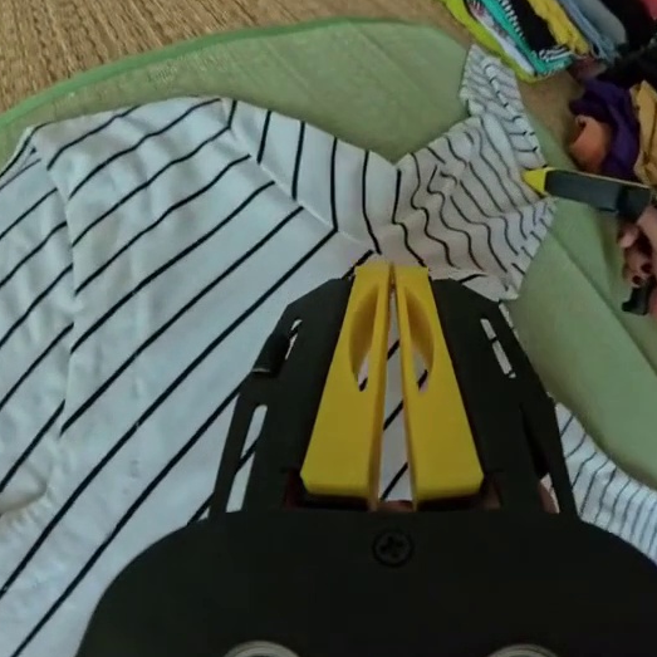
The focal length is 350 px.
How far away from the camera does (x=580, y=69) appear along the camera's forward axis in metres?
0.575

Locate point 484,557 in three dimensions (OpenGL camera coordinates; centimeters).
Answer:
(2.3, -3.8, -4.7)

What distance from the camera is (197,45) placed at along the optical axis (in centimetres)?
25.4

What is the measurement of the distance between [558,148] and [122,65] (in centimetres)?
59.2

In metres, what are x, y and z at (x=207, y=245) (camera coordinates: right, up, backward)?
(-0.076, 0.050, -0.213)

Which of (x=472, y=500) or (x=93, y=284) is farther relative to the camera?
(x=93, y=284)

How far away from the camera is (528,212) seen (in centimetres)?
33.5

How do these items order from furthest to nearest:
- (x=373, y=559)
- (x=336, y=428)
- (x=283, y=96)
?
(x=283, y=96), (x=336, y=428), (x=373, y=559)

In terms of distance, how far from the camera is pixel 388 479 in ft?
0.690

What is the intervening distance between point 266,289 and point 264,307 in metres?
0.011

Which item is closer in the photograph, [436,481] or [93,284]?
[436,481]

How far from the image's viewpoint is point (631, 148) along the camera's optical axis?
365 mm

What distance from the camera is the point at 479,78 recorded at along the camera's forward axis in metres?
0.408

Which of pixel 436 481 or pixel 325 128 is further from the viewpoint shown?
pixel 325 128

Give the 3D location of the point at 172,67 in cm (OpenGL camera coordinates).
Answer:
(-14.5, 21.5, -24.0)

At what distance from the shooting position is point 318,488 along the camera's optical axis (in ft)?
0.220

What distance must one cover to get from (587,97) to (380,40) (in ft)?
1.705

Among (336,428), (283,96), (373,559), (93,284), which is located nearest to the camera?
(373,559)

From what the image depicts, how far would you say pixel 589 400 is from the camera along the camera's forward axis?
11.55 inches

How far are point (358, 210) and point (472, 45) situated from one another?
49.5 cm

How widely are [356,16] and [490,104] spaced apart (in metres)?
0.225

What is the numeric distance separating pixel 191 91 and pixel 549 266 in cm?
38.7

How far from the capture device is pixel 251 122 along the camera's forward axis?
0.770ft
